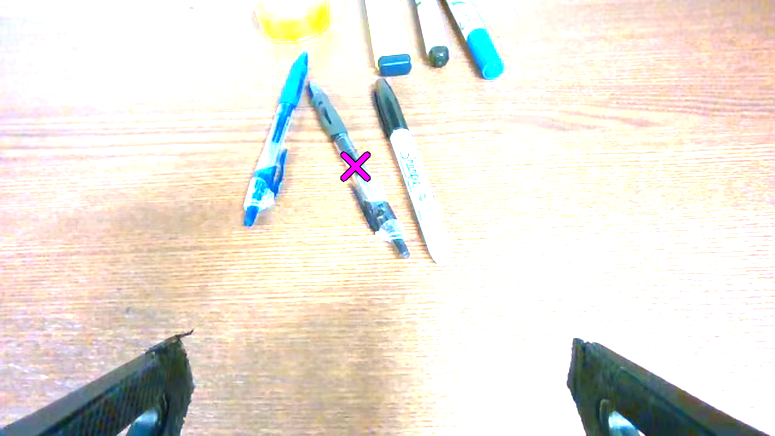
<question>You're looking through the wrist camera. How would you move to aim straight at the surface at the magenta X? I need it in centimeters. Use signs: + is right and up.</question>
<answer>(-1.8, 0.2)</answer>
